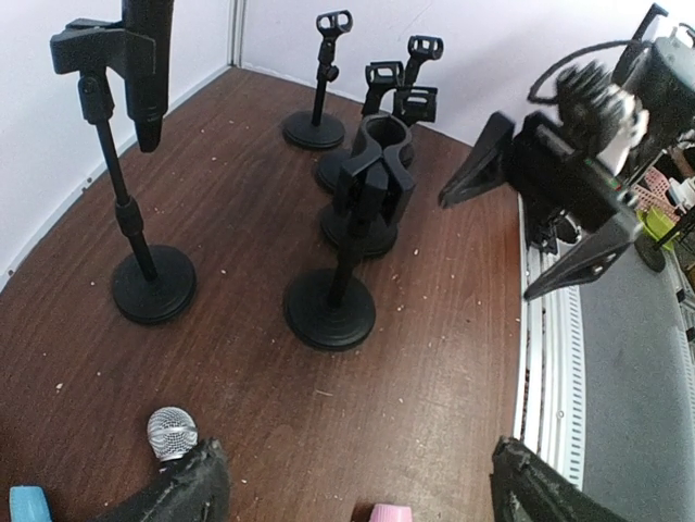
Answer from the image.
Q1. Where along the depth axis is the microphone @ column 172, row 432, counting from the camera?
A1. 28.2 cm

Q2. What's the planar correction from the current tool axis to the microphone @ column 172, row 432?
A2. left: 17.1 cm, down: 16.2 cm

